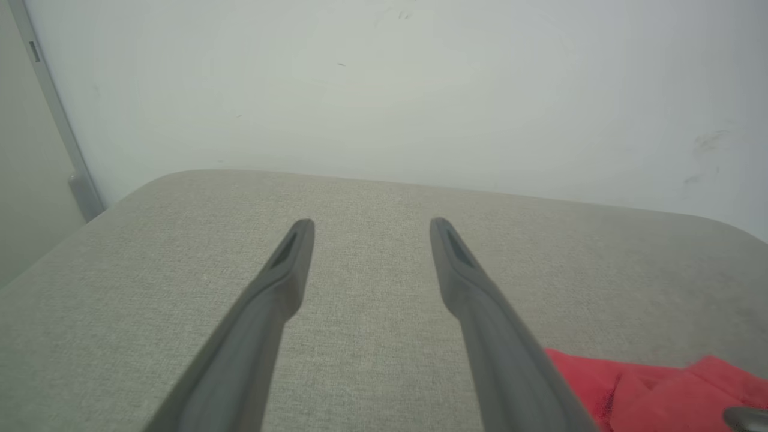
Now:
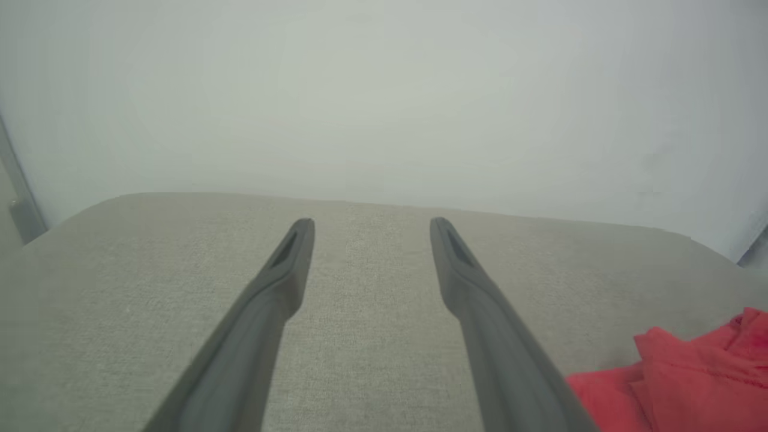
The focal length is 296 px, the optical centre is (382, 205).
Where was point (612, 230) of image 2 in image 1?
[660, 216]
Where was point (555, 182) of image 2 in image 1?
[599, 166]
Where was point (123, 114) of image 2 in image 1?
[171, 93]
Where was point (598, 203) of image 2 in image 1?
[642, 188]
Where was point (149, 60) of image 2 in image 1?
[196, 40]
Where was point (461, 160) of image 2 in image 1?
[502, 141]
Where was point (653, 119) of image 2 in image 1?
[707, 101]
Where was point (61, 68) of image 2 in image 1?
[112, 48]
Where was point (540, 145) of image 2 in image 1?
[585, 127]
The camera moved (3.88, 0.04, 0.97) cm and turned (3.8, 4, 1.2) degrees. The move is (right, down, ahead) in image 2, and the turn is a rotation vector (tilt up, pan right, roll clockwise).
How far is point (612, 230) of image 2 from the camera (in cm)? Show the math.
In image 1: (660, 216)
Lens distortion: too large to triangulate
Estimated depth ≈ 51.7 cm
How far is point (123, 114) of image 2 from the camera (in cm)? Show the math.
In image 1: (171, 93)
Lens distortion: too large to triangulate
Estimated depth ≈ 59.2 cm
